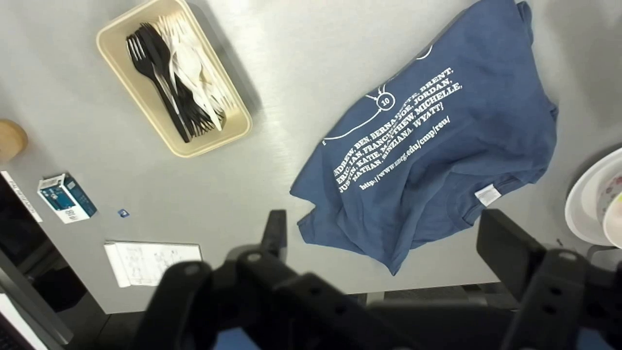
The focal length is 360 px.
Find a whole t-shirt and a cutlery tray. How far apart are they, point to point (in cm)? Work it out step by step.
Whole t-shirt: at (437, 131), depth: about 58.1 cm
Cutlery tray: at (175, 82), depth: about 56.2 cm
Difference across the image: about 42.7 cm
Depth difference = 58.1 - 56.2 = 1.9 cm
Distance = sqrt(difference across the image^2 + depth difference^2) = sqrt(42.7^2 + 1.9^2) = 42.7 cm
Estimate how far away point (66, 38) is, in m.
0.549
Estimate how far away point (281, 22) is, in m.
0.518
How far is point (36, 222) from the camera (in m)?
0.821
